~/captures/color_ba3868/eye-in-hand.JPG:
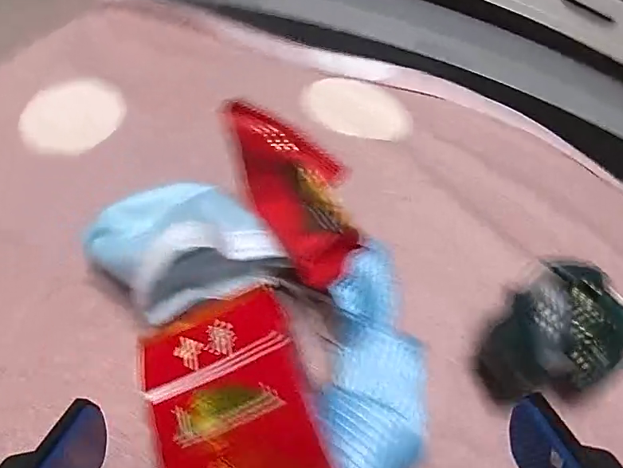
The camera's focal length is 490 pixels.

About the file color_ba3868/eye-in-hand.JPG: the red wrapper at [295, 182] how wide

3.9 centimeters

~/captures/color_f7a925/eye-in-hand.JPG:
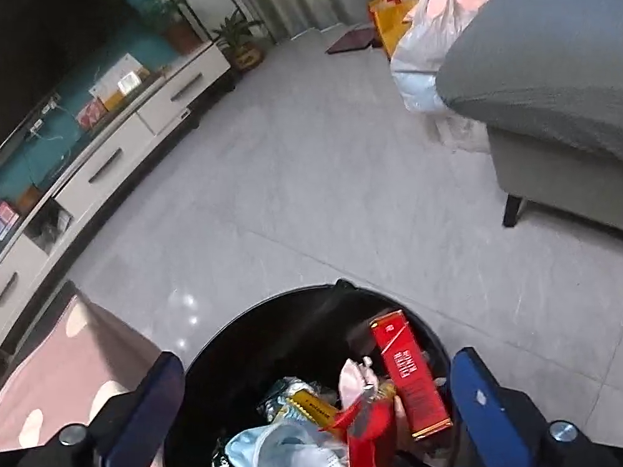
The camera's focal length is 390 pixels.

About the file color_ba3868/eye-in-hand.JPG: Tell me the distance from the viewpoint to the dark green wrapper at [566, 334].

17.8 centimeters

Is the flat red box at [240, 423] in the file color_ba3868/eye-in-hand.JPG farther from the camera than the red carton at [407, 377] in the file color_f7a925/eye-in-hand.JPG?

no

